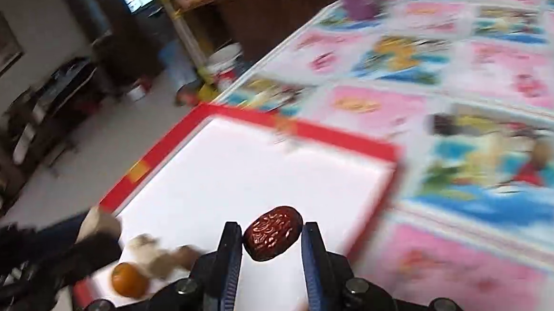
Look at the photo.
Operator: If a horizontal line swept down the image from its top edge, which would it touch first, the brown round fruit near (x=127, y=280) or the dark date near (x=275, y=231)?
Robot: the dark date
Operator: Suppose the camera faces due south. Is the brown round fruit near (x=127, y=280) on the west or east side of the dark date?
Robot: east
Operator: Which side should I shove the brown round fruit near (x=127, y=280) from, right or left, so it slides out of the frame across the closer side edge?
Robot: right
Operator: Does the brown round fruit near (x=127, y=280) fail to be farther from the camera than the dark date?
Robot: no
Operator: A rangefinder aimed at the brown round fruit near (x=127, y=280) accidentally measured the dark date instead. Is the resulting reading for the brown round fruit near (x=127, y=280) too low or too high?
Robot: too low
